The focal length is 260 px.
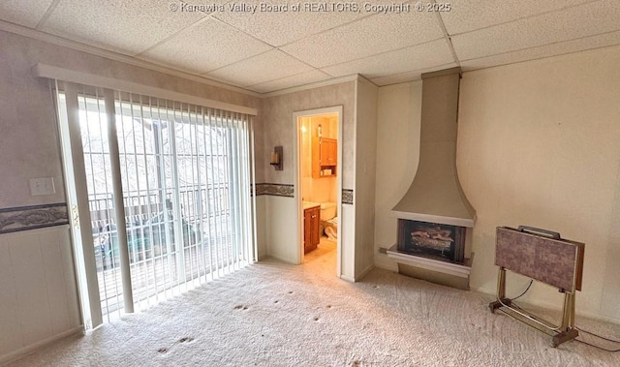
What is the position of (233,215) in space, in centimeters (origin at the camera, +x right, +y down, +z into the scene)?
(-99, 42, 338)

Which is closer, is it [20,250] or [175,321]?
[20,250]

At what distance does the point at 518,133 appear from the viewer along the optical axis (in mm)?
2570

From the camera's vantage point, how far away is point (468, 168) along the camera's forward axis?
111 inches

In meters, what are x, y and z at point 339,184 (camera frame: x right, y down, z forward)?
(0.36, 0.01, 3.13)

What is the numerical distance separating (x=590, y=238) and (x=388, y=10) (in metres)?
2.68

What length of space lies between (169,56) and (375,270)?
3.32 metres

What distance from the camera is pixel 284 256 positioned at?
3773 mm

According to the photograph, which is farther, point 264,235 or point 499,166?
point 264,235

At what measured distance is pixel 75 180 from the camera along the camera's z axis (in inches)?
81.2

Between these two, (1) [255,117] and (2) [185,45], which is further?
(1) [255,117]

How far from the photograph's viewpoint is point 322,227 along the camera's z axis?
4.93 m

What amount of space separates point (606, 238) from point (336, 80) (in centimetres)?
293

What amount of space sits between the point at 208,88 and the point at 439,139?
2649mm

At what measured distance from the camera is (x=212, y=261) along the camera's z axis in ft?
10.3

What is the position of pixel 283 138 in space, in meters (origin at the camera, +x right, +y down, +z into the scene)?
(-0.36, -0.61, 3.55)

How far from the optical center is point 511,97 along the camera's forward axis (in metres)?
2.58

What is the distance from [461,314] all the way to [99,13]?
364 cm

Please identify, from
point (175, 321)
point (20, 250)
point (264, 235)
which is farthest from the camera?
point (264, 235)

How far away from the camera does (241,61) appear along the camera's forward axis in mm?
2432

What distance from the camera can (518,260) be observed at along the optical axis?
2.29 m

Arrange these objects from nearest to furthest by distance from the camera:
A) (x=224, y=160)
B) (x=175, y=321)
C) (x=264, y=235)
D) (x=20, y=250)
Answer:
(x=20, y=250) < (x=175, y=321) < (x=224, y=160) < (x=264, y=235)

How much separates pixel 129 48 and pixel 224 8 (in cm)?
113
